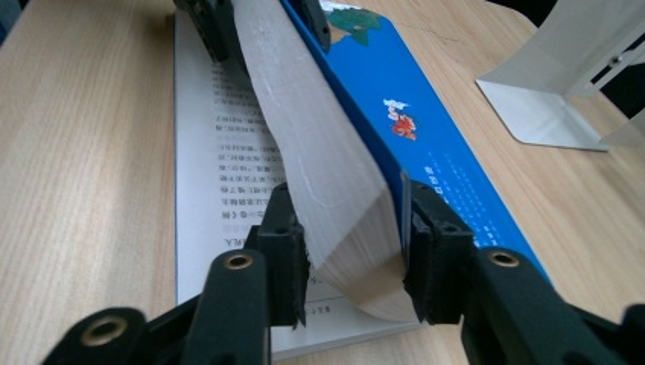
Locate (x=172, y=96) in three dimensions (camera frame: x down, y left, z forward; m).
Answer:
(-0.050, 0.088, 0.193)

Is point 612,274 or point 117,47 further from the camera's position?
point 612,274

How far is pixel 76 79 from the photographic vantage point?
17.8cm

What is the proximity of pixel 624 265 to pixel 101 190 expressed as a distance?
328mm

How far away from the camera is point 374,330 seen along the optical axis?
0.140m

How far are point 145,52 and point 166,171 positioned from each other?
0.312 ft

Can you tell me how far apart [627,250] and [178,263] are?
30.6 centimetres

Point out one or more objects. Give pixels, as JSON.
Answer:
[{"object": "page block", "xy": [335, 189]}]

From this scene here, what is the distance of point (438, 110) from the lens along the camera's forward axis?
21.5 cm

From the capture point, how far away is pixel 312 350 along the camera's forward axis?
0.437 feet

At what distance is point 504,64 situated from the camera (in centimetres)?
32.1

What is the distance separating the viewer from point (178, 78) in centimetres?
18.8

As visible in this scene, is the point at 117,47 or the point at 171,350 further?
the point at 117,47

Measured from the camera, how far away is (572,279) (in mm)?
208

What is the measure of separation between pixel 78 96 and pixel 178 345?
16.7 centimetres

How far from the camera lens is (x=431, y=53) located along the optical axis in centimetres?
33.8

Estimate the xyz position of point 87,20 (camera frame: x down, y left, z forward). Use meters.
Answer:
(-0.102, 0.148, 0.207)

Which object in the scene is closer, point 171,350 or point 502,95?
point 171,350
